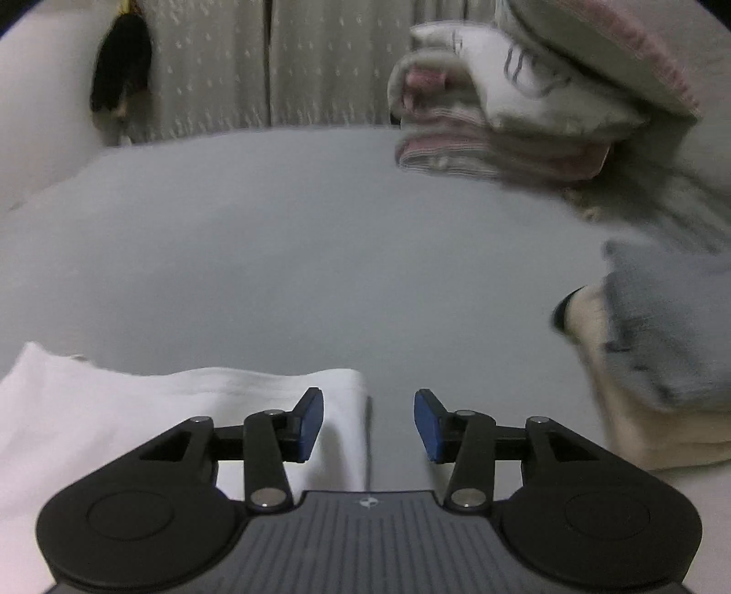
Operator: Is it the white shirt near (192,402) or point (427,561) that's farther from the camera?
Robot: It's the white shirt near (192,402).
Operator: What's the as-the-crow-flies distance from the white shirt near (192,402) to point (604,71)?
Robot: It comes to 28.9 inches.
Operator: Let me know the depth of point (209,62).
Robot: Estimated at 62.4 inches.
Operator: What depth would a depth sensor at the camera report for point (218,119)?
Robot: That's 72.9 inches.
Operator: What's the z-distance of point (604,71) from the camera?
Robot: I'd say 14.5 inches.
